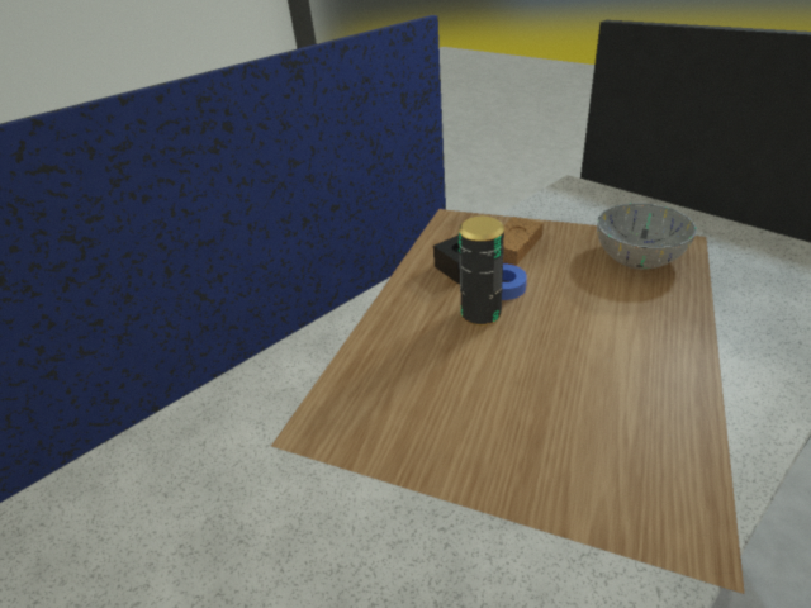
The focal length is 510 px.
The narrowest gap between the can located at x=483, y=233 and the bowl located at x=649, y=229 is 6.8 inches.
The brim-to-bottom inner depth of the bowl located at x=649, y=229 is 2.1 inches.
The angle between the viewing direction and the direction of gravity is 53°.
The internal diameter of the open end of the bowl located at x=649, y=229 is 4.9 inches.
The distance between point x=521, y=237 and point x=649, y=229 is 7.5 inches.
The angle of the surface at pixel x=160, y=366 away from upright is 0°.
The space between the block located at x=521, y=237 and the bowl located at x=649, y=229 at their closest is 3.4 inches.
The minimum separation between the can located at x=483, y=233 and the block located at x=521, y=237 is 4.0 inches.
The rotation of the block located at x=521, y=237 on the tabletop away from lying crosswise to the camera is 55°.
